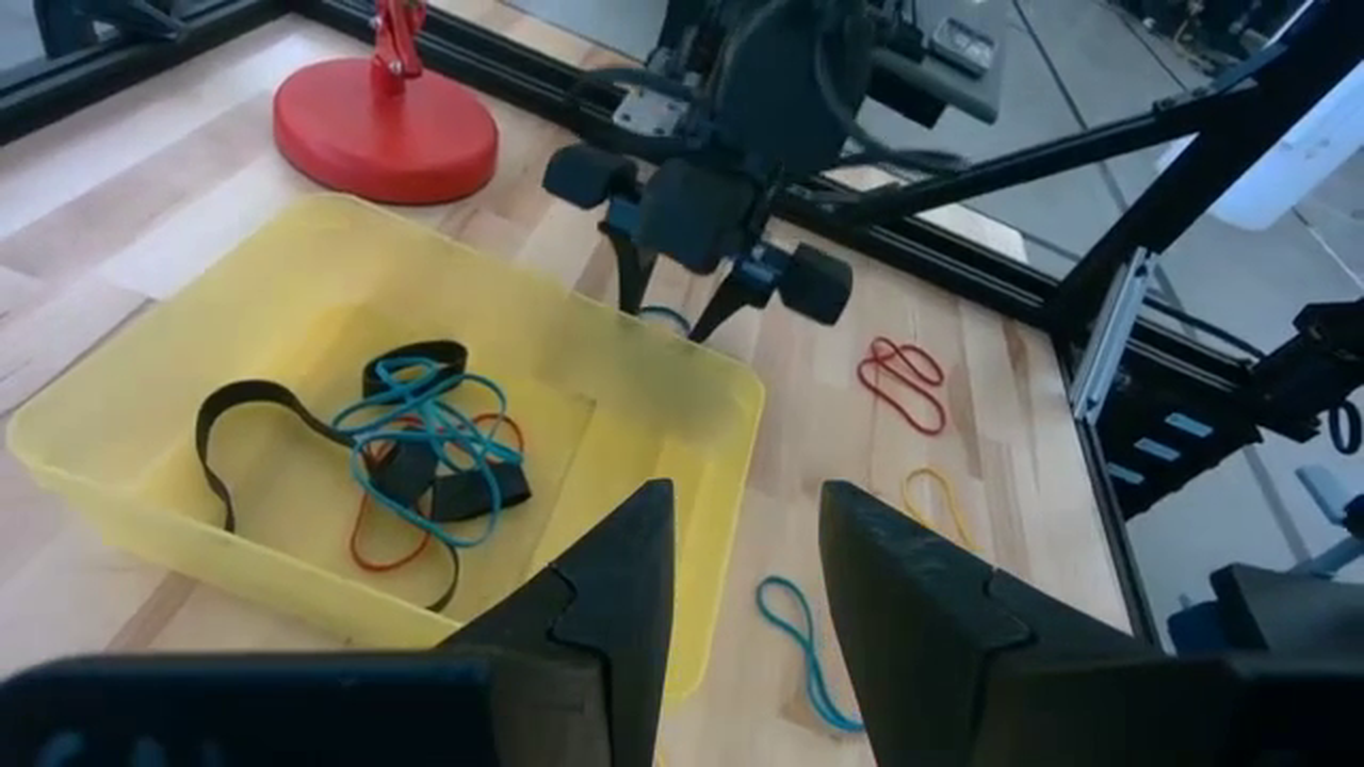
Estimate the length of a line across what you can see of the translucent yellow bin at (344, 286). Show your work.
Physical size ≈ 19.0 cm
Edges: (326, 625), (475, 253)
Size in the image = √((475 - 326)² + (625 - 253)²) = 401 px
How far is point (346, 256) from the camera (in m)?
0.37
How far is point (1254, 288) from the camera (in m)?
3.10
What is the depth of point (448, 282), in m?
0.37
